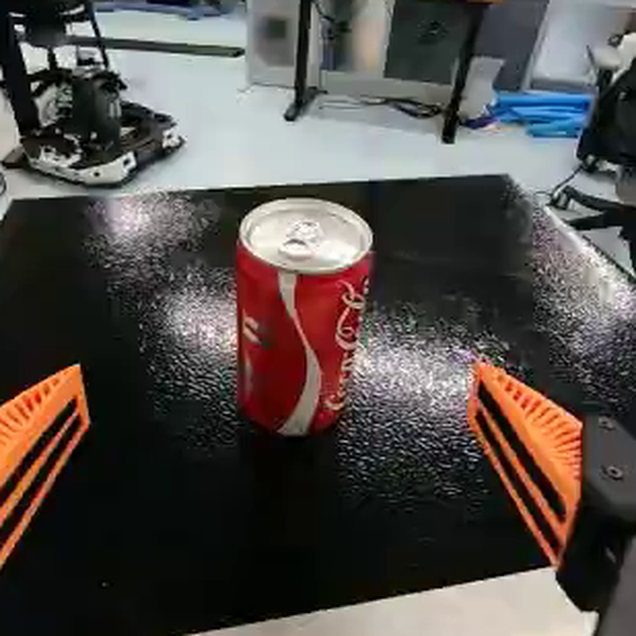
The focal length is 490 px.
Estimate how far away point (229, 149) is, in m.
2.453
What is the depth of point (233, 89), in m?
3.216
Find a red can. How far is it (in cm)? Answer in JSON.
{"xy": [301, 324], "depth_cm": 20.1}
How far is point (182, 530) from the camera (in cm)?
20.7
